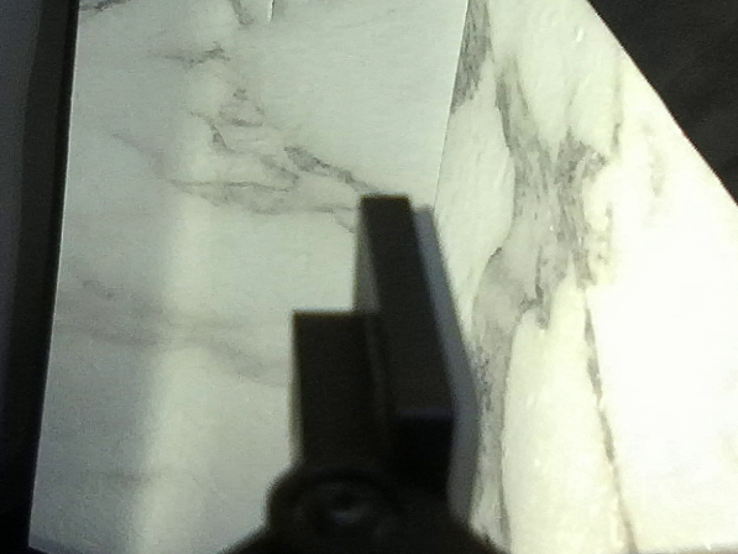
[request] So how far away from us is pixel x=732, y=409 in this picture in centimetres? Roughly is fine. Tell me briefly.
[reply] The estimated depth of pixel x=732, y=409 from the camera is 49 cm.
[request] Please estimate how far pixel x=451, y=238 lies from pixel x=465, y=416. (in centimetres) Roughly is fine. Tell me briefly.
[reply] Between pixel x=451, y=238 and pixel x=465, y=416, the distance is 39 cm.
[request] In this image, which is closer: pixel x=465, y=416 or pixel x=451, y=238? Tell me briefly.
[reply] Weighing pixel x=465, y=416 against pixel x=451, y=238 for camera distance, the nearer is pixel x=465, y=416.
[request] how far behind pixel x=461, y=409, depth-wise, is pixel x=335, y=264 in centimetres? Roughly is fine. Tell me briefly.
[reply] Subtracting the depth of pixel x=461, y=409 from that of pixel x=335, y=264 gives 41 cm.
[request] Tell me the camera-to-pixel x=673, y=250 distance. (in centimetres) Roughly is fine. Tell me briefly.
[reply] Along the camera's viewing axis, pixel x=673, y=250 is 48 cm out.
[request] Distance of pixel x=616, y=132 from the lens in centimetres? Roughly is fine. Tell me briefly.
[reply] Measured from the camera, pixel x=616, y=132 is 48 cm away.
